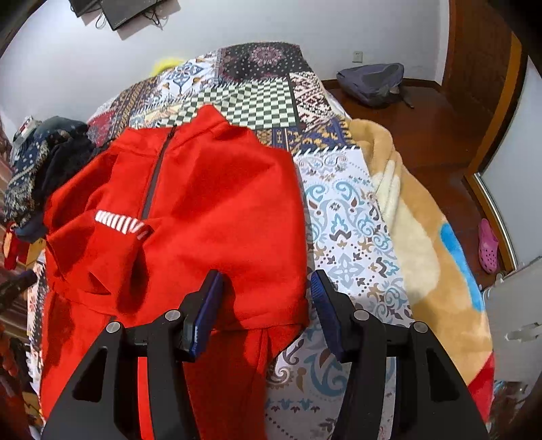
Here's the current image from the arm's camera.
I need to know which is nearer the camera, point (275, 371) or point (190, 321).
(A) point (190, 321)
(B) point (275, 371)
A

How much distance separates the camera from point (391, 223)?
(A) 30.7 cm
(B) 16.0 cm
B

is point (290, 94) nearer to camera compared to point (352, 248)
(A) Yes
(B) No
B

